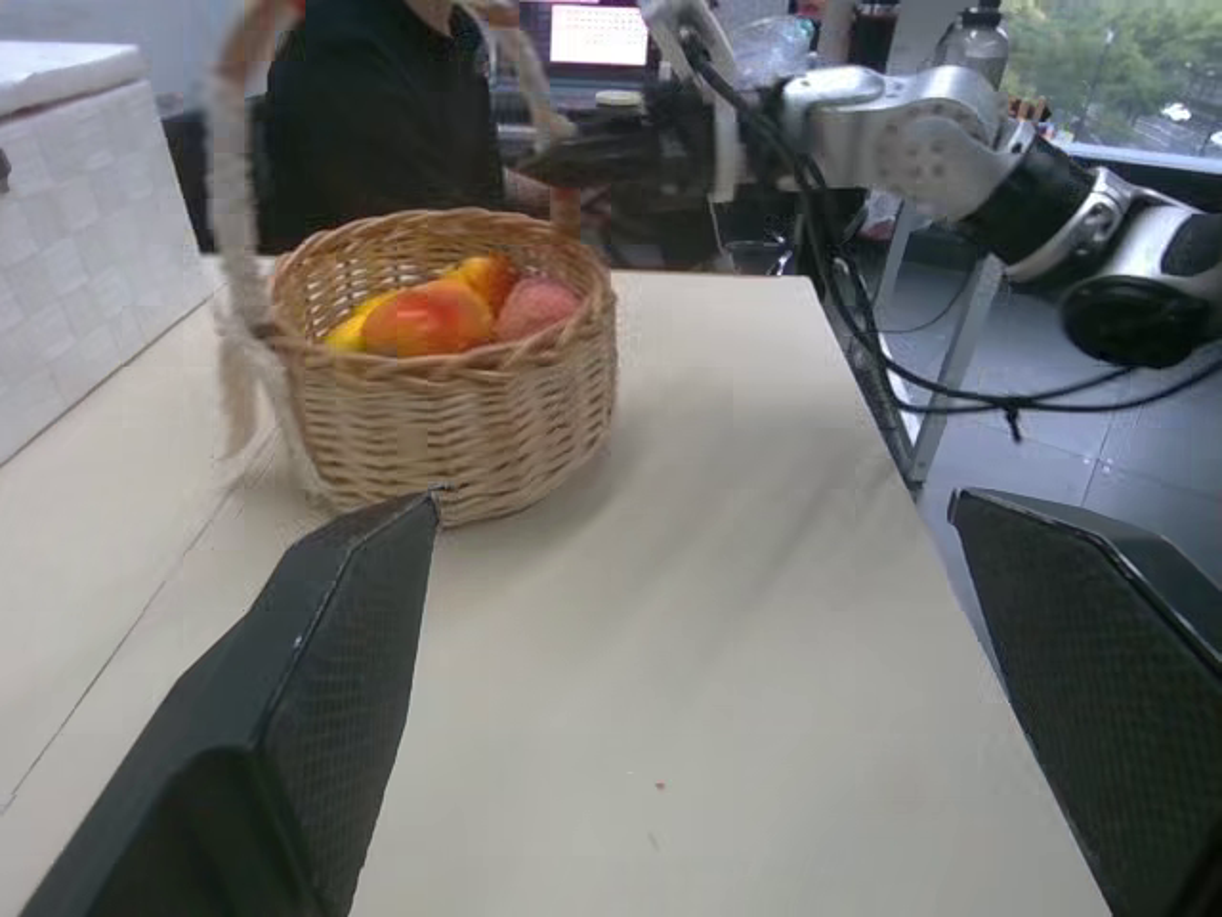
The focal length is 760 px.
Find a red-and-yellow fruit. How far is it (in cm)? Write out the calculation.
Location: (440, 316)
Opposite edges: (365, 324), (487, 312)
Size in pixels = √((487 − 365)² + (324 − 312)²) = 123 px
Actual size ≈ 6.3 cm
Distance = focal length × actual size ÷ size in pixels = 760 × 6.3 ÷ 123 = 38.9 cm
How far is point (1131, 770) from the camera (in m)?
0.068
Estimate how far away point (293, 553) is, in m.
0.076
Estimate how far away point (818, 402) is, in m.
0.527
